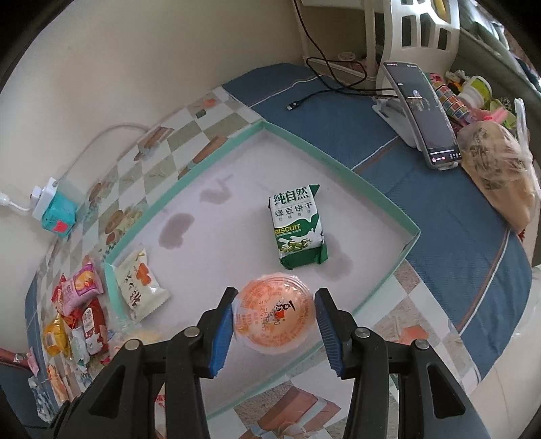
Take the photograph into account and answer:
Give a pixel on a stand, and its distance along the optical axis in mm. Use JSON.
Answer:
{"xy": [395, 119], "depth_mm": 234}

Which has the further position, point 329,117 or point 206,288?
point 329,117

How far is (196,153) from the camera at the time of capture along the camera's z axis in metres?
0.284

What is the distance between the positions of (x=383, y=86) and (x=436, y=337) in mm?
360

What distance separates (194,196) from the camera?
24.7cm

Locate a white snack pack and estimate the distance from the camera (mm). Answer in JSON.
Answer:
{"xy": [137, 284], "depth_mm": 192}

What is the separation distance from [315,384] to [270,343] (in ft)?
0.298

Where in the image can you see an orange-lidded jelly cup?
(275, 312)

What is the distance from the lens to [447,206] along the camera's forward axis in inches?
6.98

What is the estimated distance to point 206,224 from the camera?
0.742 feet

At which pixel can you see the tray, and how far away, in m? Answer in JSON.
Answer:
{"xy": [303, 144], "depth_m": 0.214}

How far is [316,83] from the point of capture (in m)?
0.308

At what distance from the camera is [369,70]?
27.7cm

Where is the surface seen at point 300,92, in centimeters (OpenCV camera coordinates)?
(4.6, -26.1, 30.2)

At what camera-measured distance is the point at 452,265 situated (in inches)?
6.05

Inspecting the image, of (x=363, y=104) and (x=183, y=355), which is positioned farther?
(x=363, y=104)

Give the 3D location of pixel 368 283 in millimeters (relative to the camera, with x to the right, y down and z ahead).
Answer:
(84, 41, 168)

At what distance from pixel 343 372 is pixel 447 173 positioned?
27.5 centimetres

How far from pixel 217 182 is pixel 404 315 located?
0.829ft

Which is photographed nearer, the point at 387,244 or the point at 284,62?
the point at 387,244

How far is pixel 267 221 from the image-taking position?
212mm

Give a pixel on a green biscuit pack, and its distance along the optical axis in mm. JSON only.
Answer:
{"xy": [298, 226], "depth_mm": 174}
